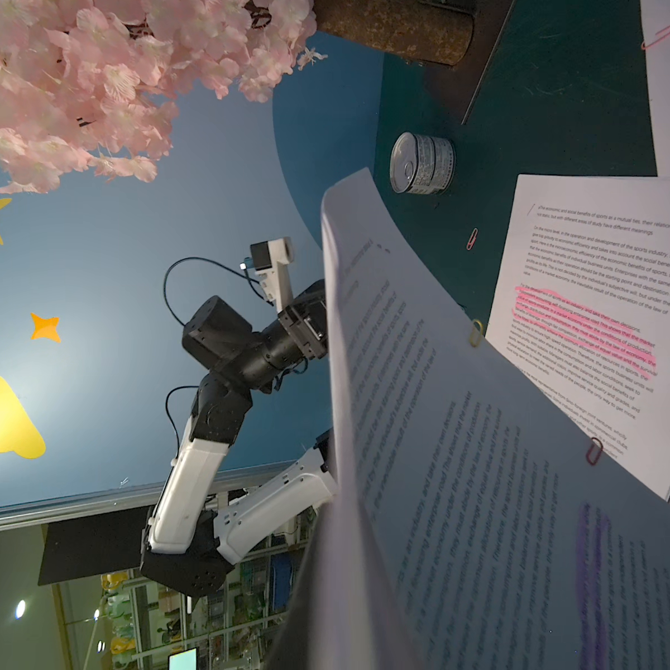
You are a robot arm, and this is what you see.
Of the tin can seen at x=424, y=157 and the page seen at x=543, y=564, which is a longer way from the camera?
the tin can
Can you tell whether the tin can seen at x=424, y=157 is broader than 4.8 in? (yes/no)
no
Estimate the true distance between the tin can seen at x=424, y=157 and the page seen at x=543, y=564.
47.5 cm
